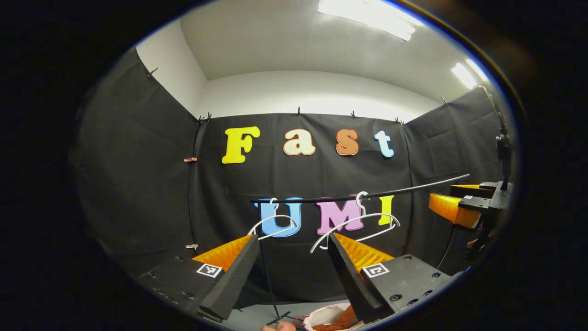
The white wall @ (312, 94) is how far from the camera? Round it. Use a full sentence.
Measured from the camera, the white wall @ (312, 94) is 182 centimetres away.

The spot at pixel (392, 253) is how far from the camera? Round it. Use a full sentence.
Measured from the camera, the spot at pixel (392, 253) is 89 centimetres away.

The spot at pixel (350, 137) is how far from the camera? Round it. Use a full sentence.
Measured from the camera, the spot at pixel (350, 137) is 114 centimetres away.

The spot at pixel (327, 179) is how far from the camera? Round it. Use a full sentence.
Measured from the camera, the spot at pixel (327, 179) is 105 centimetres away.

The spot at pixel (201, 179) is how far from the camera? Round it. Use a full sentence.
Measured from the camera, the spot at pixel (201, 179) is 92 centimetres away.

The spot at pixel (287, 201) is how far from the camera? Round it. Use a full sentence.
Measured from the camera, the spot at pixel (287, 201) is 62 centimetres away.

